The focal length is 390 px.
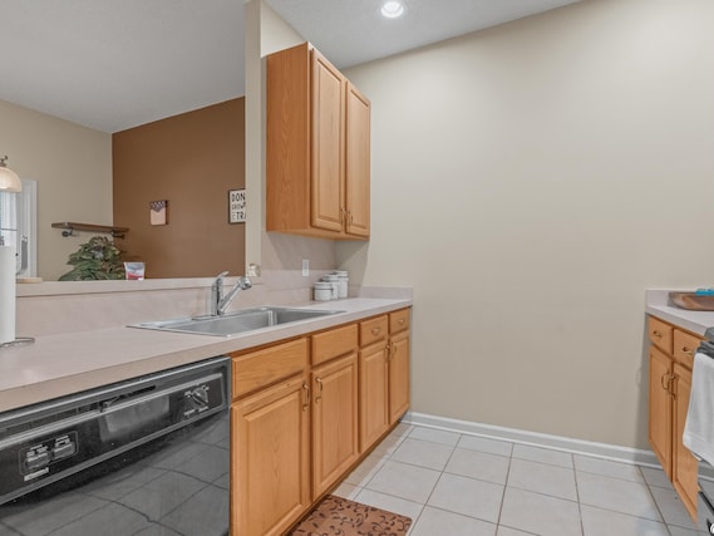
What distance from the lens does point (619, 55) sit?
7.22 feet

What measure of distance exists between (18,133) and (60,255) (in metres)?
1.26

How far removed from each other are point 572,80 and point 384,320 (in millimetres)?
1841

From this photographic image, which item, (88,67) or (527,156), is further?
(88,67)

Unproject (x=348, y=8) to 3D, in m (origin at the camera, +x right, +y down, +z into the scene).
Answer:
(-0.05, -1.54, 2.29)

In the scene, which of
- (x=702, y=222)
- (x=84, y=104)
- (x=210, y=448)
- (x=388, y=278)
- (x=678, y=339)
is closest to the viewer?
(x=210, y=448)

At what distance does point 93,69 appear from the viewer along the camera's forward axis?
3281 mm

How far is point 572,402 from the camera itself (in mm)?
2310

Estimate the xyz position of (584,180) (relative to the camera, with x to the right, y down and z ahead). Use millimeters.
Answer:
(1356, -524, 2282)

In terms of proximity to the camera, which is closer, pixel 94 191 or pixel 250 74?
pixel 250 74

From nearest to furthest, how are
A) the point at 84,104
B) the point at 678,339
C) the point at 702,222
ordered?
1. the point at 678,339
2. the point at 702,222
3. the point at 84,104

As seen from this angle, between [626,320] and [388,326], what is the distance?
1371 millimetres

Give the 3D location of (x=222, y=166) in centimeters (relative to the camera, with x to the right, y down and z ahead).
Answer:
(-131, -100, 381)

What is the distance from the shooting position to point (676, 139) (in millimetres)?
2079

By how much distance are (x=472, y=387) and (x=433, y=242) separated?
101 centimetres

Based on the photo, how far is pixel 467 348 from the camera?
2.59 meters

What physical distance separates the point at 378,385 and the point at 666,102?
2.26 meters

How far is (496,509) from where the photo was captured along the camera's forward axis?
1770 mm

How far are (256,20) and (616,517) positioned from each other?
3.13m

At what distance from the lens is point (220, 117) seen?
388cm

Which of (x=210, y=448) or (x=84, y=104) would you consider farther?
(x=84, y=104)

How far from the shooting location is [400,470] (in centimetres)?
212

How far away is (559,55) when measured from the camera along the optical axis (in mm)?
2339
